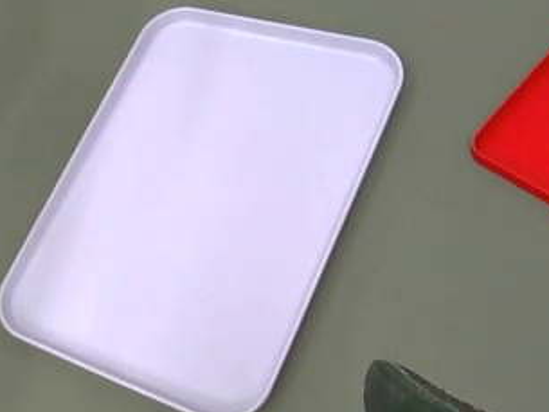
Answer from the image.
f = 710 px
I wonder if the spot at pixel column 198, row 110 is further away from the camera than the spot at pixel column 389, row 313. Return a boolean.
True
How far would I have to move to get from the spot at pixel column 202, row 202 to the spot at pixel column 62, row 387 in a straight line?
Approx. 17.0cm.
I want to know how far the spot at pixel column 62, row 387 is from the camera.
Approx. 47.5cm.
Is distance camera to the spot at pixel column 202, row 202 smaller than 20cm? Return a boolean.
False
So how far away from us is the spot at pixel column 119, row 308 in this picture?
Approx. 49.6cm.
